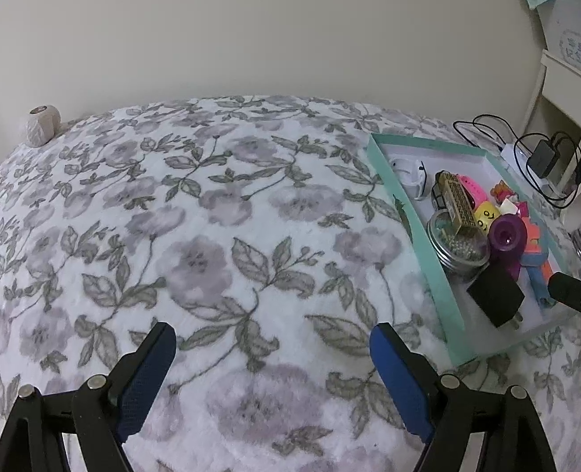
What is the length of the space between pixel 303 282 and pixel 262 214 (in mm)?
84

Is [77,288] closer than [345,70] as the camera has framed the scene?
Yes

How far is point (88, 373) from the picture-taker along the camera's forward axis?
0.149m

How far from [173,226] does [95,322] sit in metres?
0.121

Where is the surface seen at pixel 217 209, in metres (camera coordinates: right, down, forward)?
(-0.074, -0.028, 0.269)

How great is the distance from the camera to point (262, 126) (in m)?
0.380

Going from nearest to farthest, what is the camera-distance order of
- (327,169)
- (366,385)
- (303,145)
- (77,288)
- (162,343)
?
1. (162,343)
2. (366,385)
3. (77,288)
4. (327,169)
5. (303,145)

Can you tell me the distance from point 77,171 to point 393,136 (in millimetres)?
472

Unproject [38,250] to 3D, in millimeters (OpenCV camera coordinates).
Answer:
(-301, 12, 223)

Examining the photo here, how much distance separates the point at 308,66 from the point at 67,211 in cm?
48.0

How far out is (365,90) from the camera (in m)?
0.490

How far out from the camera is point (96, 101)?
492 millimetres

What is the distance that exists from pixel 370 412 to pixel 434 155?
355 millimetres

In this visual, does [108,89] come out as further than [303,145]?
Yes

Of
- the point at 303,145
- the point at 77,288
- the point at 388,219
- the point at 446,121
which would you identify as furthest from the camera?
the point at 446,121

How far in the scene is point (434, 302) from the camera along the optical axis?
0.209 metres

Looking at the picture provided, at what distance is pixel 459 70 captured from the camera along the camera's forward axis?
1.389 feet

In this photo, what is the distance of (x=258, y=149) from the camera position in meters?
0.342

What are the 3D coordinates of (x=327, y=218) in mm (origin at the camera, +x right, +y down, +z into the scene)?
(36, -18, 267)

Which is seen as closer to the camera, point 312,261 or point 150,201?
point 312,261

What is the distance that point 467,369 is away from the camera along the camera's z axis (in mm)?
168

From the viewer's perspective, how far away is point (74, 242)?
0.233m

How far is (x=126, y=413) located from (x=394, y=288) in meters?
0.212
